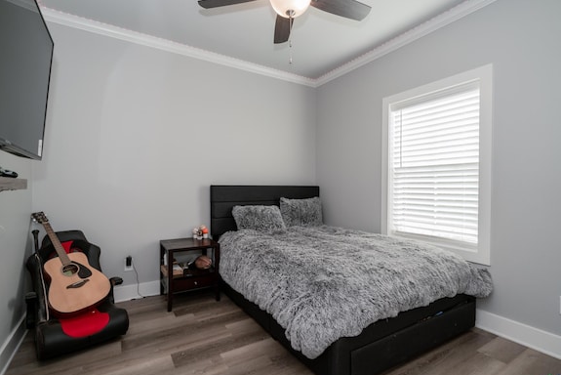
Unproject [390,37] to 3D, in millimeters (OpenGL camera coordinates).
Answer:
(1184, 1605, -3075)

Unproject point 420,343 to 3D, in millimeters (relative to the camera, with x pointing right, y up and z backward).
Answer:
(941, -1050, -1898)

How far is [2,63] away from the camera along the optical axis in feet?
3.54

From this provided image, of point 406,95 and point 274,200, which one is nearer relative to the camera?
point 406,95

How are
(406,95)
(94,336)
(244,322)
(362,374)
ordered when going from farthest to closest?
1. (406,95)
2. (244,322)
3. (94,336)
4. (362,374)

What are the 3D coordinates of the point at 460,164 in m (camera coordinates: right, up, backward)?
(1.63, 0.20, -2.57)

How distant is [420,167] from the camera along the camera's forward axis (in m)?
2.92

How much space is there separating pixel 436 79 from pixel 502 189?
1192 mm

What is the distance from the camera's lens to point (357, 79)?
142 inches

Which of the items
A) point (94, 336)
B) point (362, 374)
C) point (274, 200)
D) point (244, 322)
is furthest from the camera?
point (274, 200)

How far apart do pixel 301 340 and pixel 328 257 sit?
73 centimetres

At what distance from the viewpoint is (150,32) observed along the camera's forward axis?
117 inches

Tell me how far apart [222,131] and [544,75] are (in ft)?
9.84

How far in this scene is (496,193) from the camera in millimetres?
2317

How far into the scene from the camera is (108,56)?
2.88m

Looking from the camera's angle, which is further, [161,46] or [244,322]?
[161,46]

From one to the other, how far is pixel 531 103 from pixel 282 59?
253 centimetres

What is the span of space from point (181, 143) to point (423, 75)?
2.66 m

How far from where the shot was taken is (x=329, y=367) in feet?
5.18

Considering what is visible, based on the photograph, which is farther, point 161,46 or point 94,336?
point 161,46

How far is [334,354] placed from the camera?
1548 millimetres

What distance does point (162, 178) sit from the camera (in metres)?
3.13

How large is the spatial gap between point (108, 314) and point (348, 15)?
278 cm
